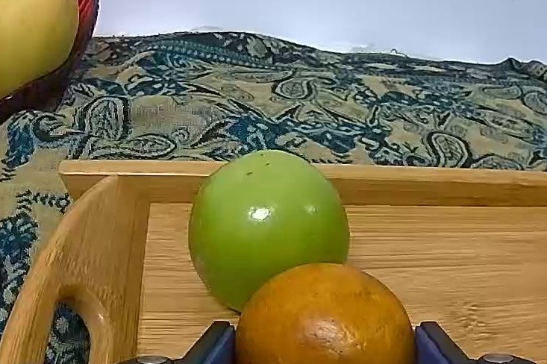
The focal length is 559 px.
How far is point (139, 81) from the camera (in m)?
0.389
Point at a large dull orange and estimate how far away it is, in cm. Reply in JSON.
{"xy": [324, 353], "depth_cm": 12.4}
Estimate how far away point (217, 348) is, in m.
0.126
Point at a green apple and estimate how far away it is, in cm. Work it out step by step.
Pixel: (267, 237)
Endpoints: (190, 257), (335, 189)
Apparent size = sqrt((335 - 190)^2 + (257 - 189)^2) = 160 px
Actual size ≈ 5.7 cm
Depth = focal length * actual size / apparent size = 559 * 5.7 / 160 = 19.9 cm
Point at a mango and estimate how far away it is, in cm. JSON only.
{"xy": [22, 36], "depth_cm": 30.2}
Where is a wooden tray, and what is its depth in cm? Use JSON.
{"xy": [517, 282], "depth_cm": 24.4}
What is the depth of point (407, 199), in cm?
27.6
